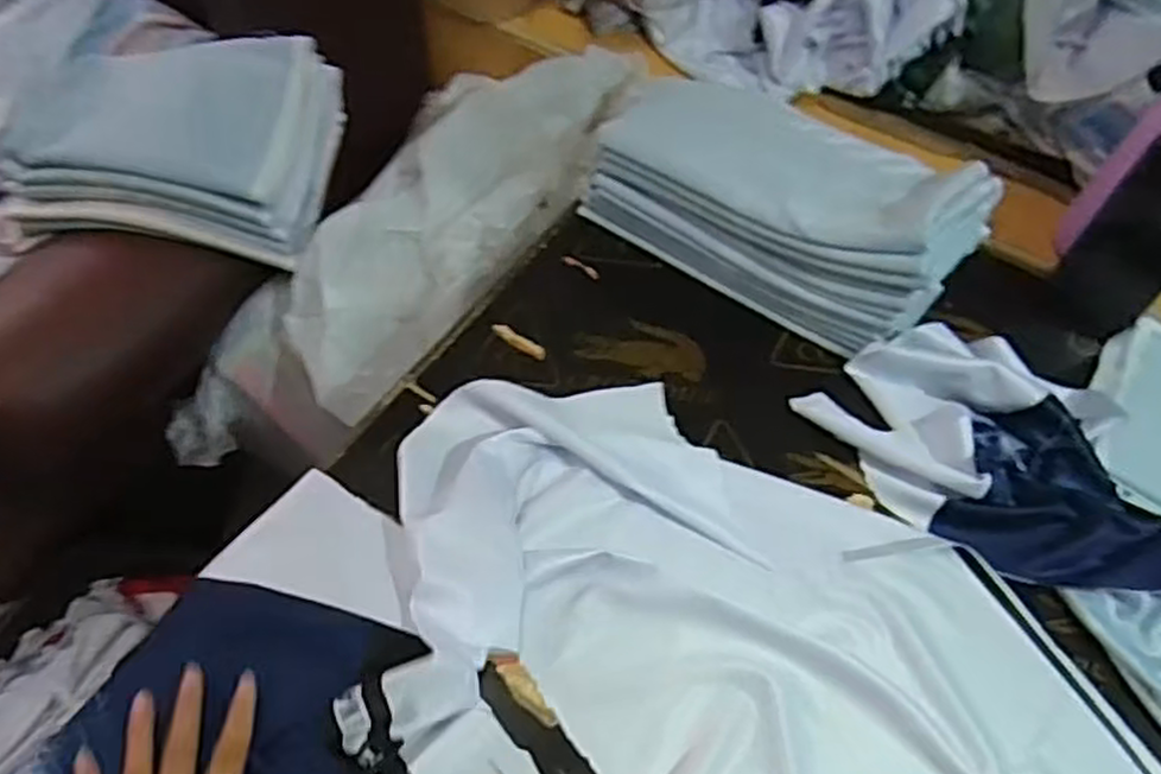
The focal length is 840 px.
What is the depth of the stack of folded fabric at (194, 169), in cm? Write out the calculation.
Edge pixels: (1, 154), (339, 154)
Actual span ≈ 33.9 cm
Span in pixels = 339 − 1 = 338 px
Distance from the camera = focal length × actual span / span in pixels = 840 × 33.9 / 338 = 84.2 cm
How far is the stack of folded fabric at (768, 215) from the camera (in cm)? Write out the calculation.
Edge pixels: (599, 134), (974, 251)
Actual span ≈ 33.7 cm
Span in pixels = √((974 − 599)² + (251 − 134)²) = 393 px
Distance from the camera = focal length × actual span / span in pixels = 840 × 33.7 / 393 = 72.0 cm
